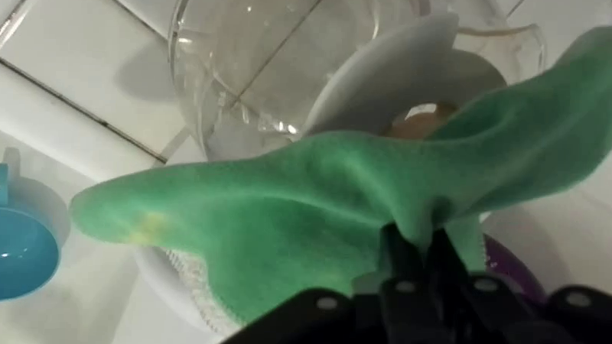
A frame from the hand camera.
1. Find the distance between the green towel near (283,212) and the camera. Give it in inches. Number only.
6.9
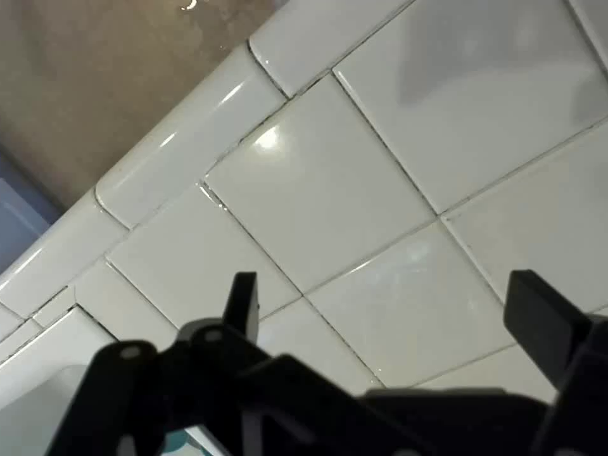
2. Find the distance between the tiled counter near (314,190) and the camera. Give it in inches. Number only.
11.6
